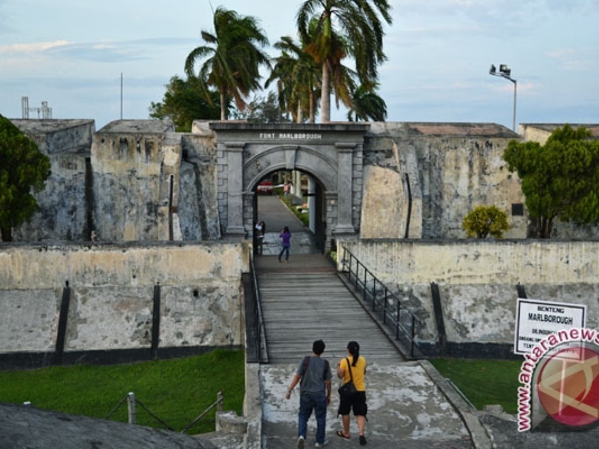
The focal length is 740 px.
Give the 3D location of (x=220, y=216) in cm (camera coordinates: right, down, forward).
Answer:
(-252, -24, 2376)

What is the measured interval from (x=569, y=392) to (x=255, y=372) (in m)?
5.50

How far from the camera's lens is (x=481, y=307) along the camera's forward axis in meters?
20.3

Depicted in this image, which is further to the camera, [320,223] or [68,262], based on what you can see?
[320,223]

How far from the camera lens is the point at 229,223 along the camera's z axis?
2366 centimetres

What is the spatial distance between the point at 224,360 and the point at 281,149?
849cm

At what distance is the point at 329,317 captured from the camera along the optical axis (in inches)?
671

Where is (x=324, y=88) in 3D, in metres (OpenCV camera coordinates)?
(0.87, -4.77, 26.09)

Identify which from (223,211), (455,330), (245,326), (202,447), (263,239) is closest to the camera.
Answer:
(202,447)

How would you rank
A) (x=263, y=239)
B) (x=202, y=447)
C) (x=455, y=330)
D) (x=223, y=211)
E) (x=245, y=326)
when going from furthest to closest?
(x=263, y=239), (x=223, y=211), (x=455, y=330), (x=245, y=326), (x=202, y=447)

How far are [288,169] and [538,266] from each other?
8.23 m

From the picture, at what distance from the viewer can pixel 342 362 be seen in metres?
9.97

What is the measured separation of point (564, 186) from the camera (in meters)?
23.7

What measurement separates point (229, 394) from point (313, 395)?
5381 mm

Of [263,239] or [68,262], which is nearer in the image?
[68,262]

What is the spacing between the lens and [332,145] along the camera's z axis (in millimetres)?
24008

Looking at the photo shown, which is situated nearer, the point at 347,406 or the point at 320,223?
the point at 347,406

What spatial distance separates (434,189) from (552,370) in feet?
54.9

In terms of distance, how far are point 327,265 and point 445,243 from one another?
3468 millimetres

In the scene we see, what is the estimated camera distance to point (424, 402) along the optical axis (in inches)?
472

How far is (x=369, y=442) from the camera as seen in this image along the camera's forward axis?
10430mm

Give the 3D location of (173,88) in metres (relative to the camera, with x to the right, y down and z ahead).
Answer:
(-8.65, -9.37, 51.29)

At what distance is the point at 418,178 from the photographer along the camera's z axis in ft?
82.7
